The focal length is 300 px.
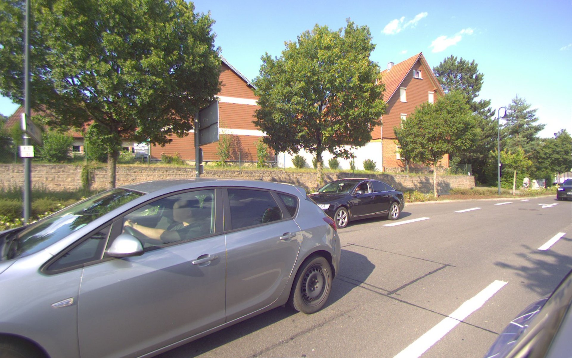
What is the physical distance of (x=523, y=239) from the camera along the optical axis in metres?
7.20

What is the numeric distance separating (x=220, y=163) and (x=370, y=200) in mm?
16280

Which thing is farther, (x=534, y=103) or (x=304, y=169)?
(x=534, y=103)

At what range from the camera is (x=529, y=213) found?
12602mm

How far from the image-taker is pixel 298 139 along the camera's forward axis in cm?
1470

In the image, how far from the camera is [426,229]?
8.43m

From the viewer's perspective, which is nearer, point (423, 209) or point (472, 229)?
point (472, 229)

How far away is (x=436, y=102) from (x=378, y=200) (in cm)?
1309

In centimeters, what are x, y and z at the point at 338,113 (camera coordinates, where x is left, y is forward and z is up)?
(-278, 1464, 295)

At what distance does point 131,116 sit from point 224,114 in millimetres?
15367

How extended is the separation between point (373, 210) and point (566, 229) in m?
5.43

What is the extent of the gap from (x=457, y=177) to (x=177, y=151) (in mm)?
27283

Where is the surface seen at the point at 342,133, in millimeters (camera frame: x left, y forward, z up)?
(-3652, 17880, 2440)

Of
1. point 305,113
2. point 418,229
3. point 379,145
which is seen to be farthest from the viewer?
point 379,145

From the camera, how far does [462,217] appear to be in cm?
1113

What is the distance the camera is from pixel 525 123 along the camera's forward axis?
37.4m

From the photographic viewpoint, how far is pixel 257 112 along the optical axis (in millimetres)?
14463

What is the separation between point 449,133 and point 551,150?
24.1 meters

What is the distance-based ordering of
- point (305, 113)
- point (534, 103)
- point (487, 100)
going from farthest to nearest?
point (534, 103), point (487, 100), point (305, 113)

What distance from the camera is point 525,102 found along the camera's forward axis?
3804cm

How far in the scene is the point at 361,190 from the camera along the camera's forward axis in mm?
9371

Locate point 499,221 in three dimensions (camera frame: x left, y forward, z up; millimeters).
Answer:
(-7410, 10072, -1501)

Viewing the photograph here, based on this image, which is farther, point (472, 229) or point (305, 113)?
point (305, 113)
